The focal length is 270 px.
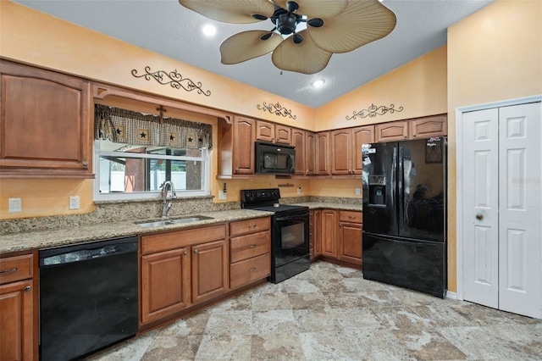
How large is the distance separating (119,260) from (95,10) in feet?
6.47

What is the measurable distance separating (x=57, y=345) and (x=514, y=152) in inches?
163

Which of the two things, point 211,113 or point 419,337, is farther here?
point 211,113

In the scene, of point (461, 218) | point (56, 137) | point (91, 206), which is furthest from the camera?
point (461, 218)

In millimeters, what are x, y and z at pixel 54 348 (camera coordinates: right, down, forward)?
(-1452, 1128, 1785)

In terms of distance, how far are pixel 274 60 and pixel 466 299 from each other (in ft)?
10.3

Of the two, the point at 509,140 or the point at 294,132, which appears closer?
the point at 509,140

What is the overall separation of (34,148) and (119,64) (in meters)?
1.01

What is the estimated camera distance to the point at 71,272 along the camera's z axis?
184 centimetres

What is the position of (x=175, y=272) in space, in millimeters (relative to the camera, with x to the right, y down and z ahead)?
(-872, 841, 2436)

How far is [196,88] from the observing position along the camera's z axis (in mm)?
3008

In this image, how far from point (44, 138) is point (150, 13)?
4.26 ft

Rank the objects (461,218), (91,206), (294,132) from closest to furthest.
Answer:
(91,206), (461,218), (294,132)

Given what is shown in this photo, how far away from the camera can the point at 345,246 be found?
391cm

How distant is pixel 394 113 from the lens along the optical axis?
383 centimetres

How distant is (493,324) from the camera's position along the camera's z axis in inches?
94.3

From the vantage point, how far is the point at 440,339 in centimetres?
219

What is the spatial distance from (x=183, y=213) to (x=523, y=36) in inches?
154

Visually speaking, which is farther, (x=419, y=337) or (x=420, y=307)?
(x=420, y=307)

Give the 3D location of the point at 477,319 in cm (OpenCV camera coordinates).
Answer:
(194, 130, 250)

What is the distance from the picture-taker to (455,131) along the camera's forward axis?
293 centimetres

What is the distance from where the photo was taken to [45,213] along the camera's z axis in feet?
7.27

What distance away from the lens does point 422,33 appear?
3.02m
